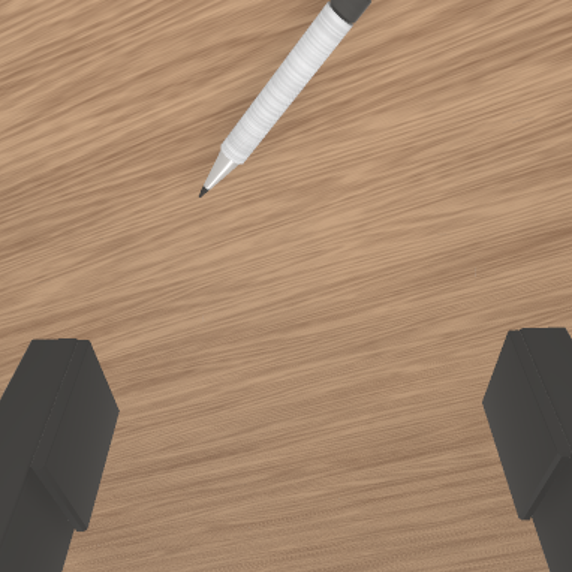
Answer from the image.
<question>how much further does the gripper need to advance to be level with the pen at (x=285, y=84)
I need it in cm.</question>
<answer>11.2 centimeters</answer>
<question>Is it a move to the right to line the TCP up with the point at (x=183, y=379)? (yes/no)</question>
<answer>no</answer>
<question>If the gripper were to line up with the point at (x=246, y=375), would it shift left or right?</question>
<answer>left</answer>
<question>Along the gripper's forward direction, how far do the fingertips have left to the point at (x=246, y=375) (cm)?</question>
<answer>12.4 centimeters</answer>
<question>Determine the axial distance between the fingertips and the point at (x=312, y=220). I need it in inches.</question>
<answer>4.8 inches</answer>
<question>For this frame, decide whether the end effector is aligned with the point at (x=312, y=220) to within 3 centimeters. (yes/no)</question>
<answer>no</answer>
